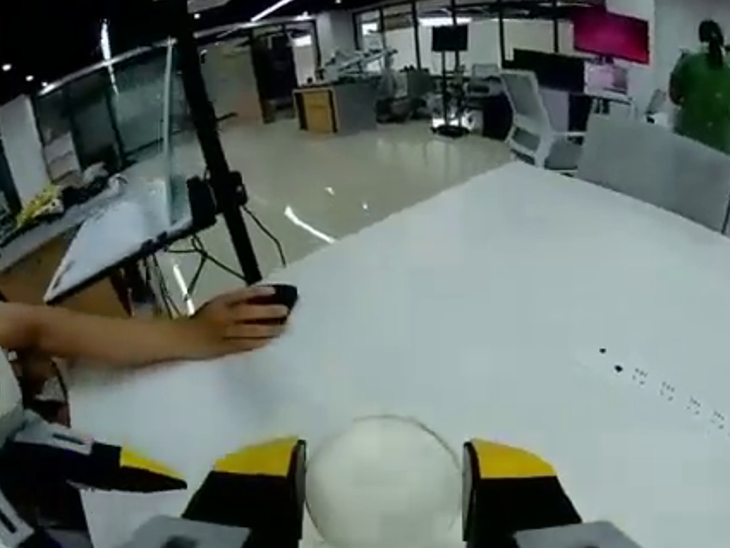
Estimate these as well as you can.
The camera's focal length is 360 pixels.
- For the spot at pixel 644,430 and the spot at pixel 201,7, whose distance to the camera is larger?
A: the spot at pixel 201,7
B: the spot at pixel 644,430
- A
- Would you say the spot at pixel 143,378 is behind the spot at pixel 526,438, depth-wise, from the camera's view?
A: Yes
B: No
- A
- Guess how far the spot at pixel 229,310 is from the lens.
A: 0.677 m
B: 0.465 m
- B
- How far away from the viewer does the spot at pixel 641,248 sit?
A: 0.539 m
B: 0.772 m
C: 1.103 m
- A
